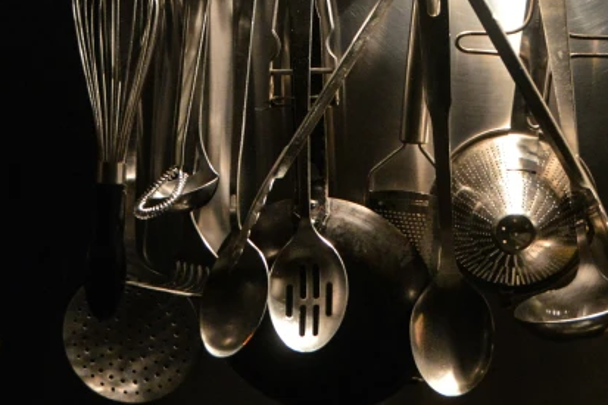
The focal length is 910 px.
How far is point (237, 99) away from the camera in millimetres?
784

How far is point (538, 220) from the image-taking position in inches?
30.0

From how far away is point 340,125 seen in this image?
831mm

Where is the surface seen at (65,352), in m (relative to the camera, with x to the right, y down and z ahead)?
(-0.22, 0.14, 0.85)

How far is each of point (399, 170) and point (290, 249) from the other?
14cm

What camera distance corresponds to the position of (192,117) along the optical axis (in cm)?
81

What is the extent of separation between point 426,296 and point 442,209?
74 millimetres

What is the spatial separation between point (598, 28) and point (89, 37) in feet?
1.50

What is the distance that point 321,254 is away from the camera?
76cm

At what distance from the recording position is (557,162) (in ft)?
2.56

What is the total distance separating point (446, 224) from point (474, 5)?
176 millimetres

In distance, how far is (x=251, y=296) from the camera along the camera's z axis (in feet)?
2.52

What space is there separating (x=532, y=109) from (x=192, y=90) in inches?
11.3

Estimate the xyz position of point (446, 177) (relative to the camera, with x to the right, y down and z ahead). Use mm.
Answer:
(116, -20, 740)

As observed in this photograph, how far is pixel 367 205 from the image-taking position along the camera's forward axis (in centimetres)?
82

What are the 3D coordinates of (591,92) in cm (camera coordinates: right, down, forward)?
(26, -10, 82)

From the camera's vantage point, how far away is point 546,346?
838 mm

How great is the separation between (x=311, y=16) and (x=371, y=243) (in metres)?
0.20
